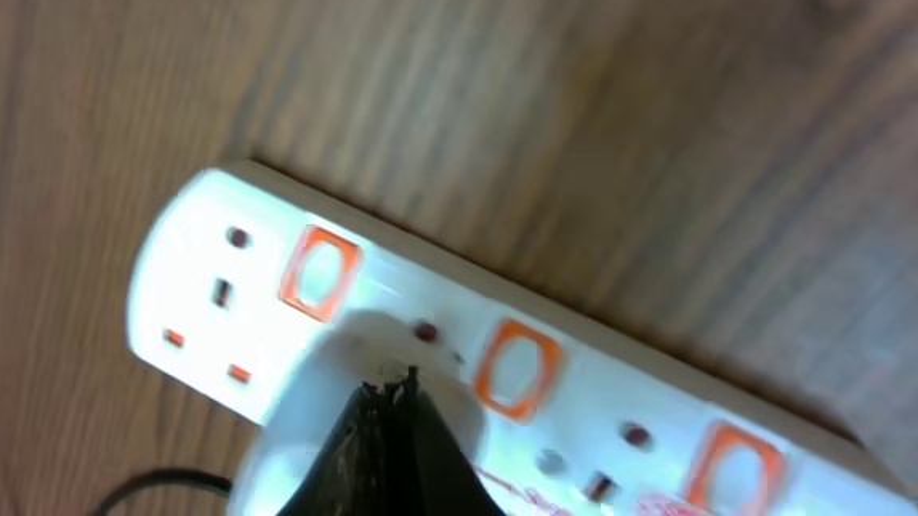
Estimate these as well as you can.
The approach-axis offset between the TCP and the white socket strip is 18 millimetres.
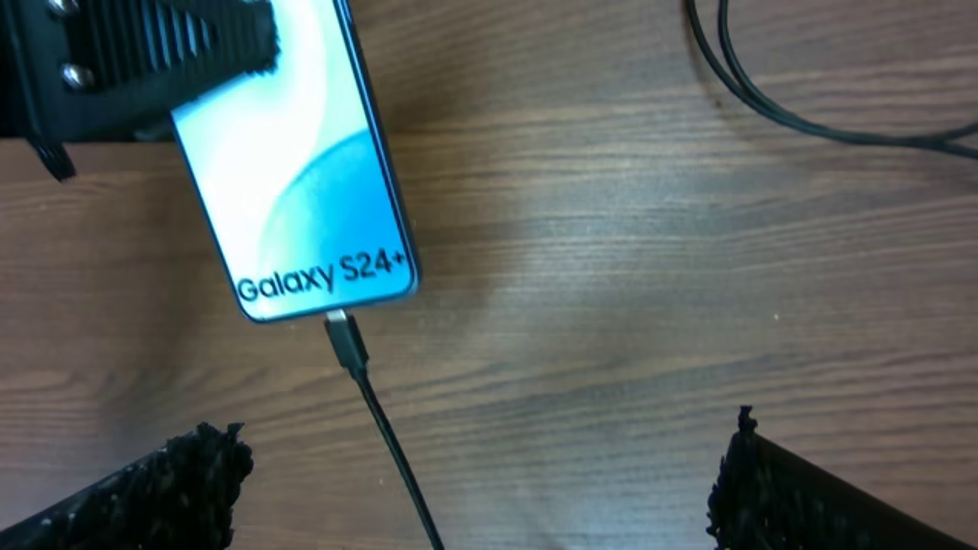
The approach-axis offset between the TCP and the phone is 97 millimetres.
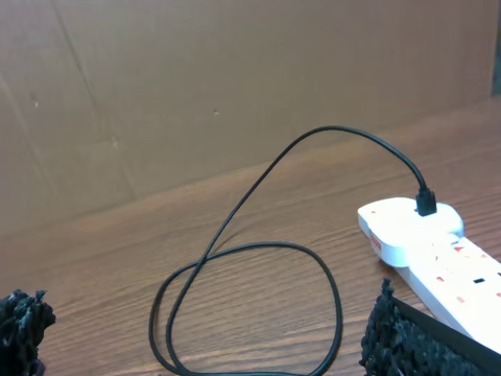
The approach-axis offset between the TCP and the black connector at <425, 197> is 180 millimetres.
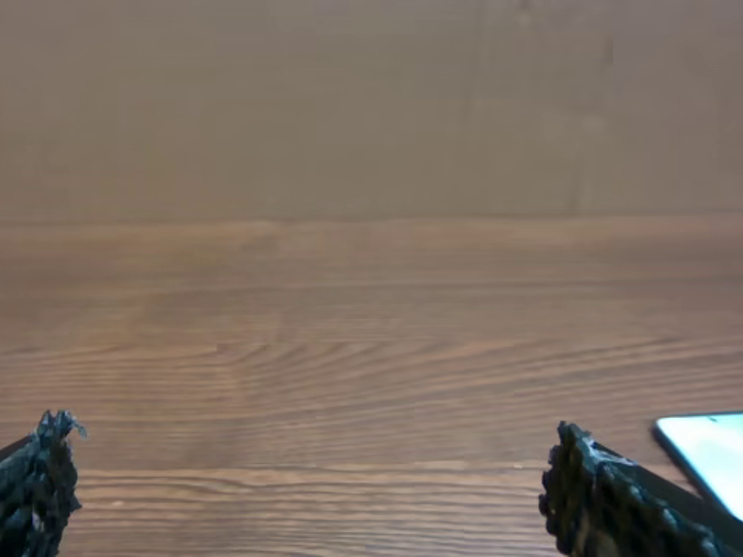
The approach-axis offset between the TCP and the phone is 145 millimetres.
